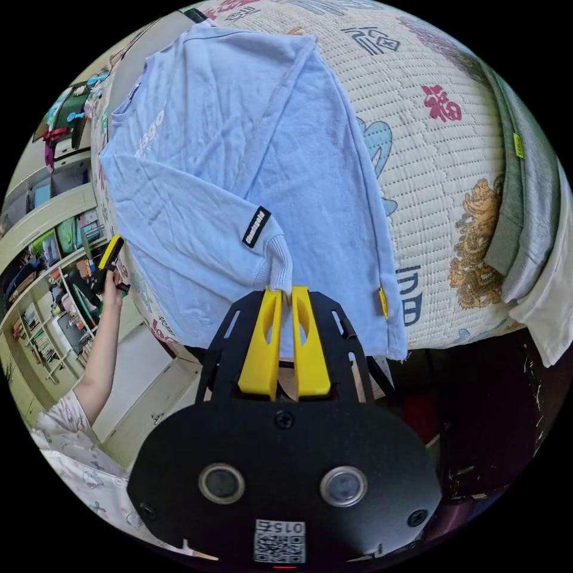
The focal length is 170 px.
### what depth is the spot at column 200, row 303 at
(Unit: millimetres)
369mm.

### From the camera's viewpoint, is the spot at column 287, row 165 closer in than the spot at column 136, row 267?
Yes.

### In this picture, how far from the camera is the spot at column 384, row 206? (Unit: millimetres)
172mm.

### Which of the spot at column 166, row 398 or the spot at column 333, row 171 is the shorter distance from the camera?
The spot at column 333, row 171.

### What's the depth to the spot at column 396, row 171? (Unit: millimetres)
145mm.

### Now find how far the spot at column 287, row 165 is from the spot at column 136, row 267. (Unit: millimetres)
720mm.

